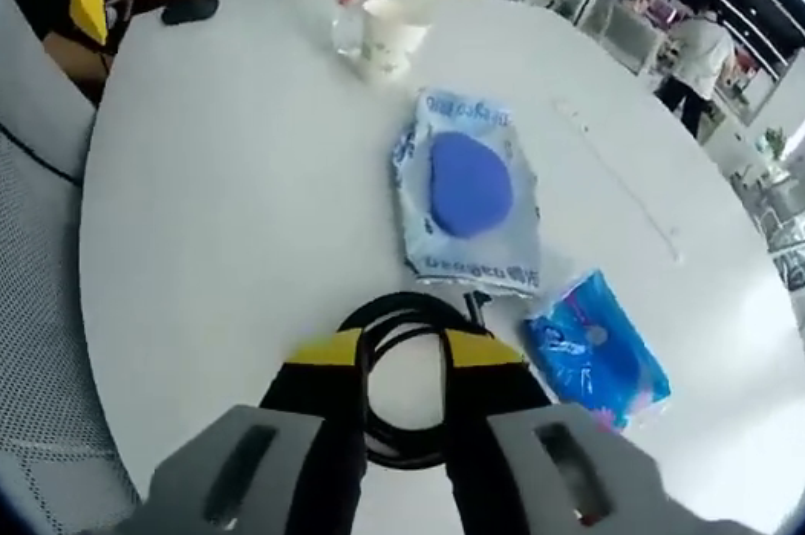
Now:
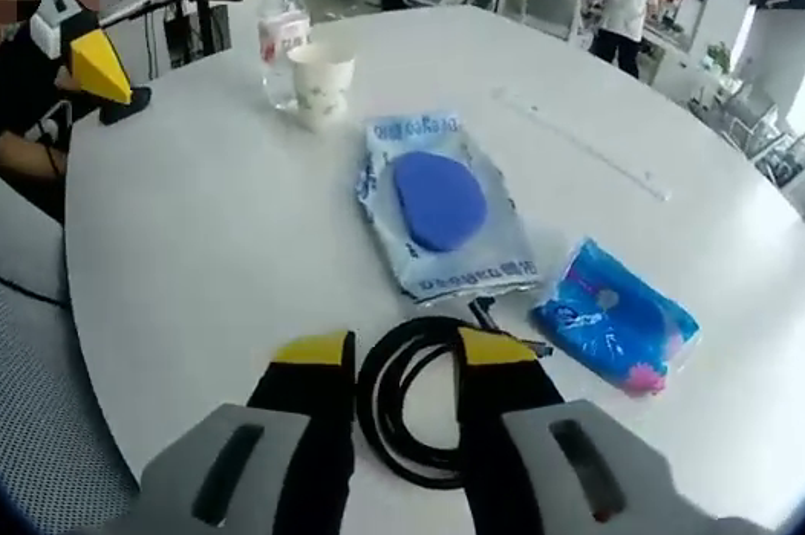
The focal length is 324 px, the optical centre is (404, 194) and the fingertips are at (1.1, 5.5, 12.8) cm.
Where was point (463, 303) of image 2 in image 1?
[460, 292]
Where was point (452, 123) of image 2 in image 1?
[503, 117]
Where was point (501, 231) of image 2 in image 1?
[518, 235]
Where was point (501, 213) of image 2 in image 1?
[523, 218]
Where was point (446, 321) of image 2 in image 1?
[438, 304]
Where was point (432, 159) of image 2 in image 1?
[473, 145]
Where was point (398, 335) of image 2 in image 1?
[387, 302]
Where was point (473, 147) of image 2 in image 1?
[517, 146]
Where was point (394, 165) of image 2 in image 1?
[435, 140]
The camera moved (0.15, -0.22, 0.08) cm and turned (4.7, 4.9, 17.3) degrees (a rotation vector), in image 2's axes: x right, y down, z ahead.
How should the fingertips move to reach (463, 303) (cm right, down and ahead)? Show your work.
Same point in image 1: (460, 292)
Lens distortion: small
Without the rotation = (460, 292) rotated by (-4.7, -4.9, -17.3) degrees = (464, 302)
Disparity in x = 464 − 463 = 1 px, too small to triangulate
Depth by eye ≈ 21.5 cm
Right of the camera ≈ 4.1 cm
Down from the camera ≈ 7.7 cm
Offset = (right, down, depth) − fingertips = (4.1, 7.7, 21.5) − (1.1, 5.5, 12.8) = (3.0, 2.2, 8.7) cm
Between the fingers? no
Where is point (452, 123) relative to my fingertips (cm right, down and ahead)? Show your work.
Same point in image 1: (503, 117)
Lens distortion: small
Without the rotation = (503, 117) rotated by (-4.7, -4.9, -17.3) degrees = (450, 125)
Disparity in x = 450 − 452 = -2 px, too small to triangulate
Depth by eye ≈ 34.1 cm
Right of the camera ≈ 5.2 cm
Down from the camera ≈ -7.7 cm
Offset = (right, down, depth) − fingertips = (5.2, -7.7, 34.1) − (1.1, 5.5, 12.8) = (4.1, -13.2, 21.3) cm
Between the fingers? no
